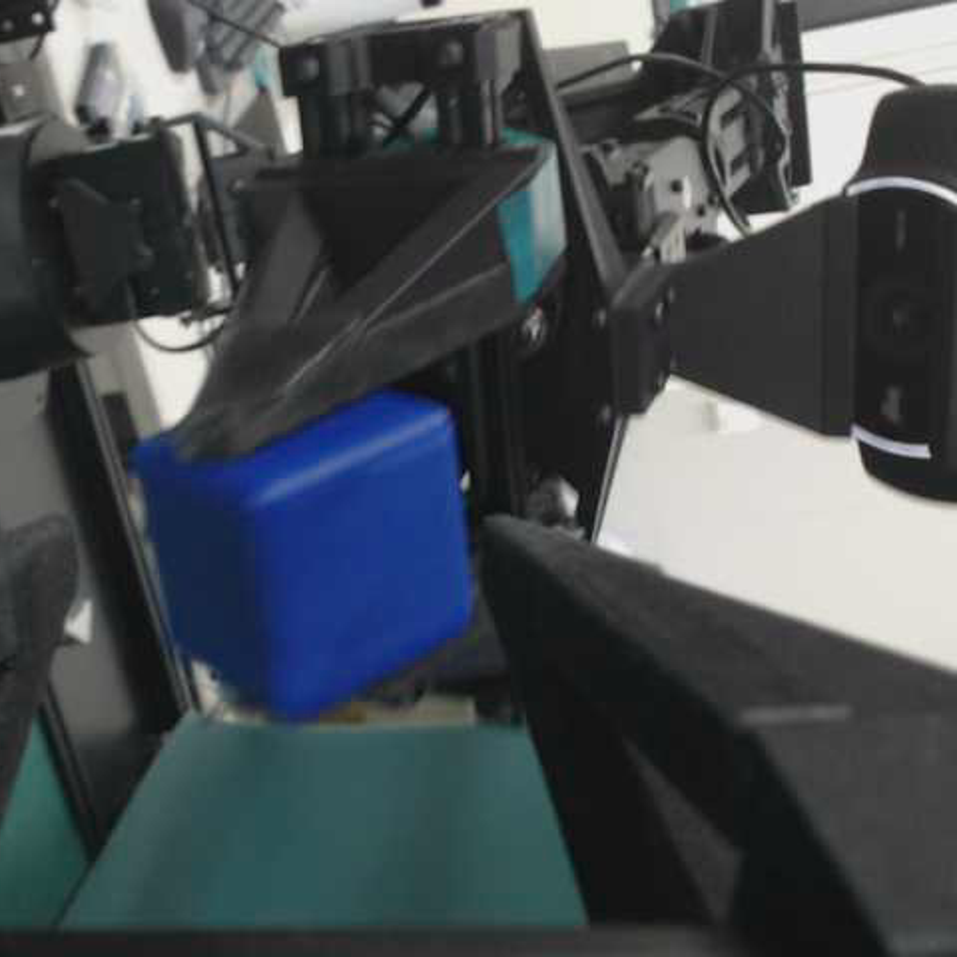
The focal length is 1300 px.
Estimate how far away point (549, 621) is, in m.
0.14
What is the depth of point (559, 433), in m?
0.30
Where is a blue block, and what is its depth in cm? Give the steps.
Position in the image: (312, 553)
Endpoints: (167, 591), (462, 532)
Size in pixels = sqrt((462 - 167)^2 + (591 - 532)^2) = 301 px
Actual size ≈ 5.0 cm
Depth = focal length * actual size / size in pixels = 1300 * 5.0 / 301 = 21.6 cm
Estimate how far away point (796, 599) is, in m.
2.40
